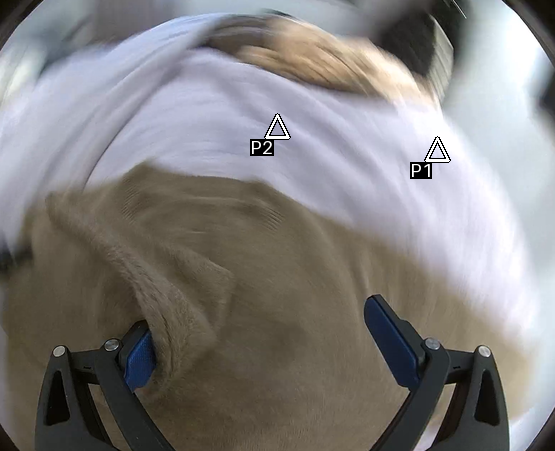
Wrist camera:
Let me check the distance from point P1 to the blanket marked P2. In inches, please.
roughly 11.3 inches
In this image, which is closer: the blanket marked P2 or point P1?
the blanket marked P2
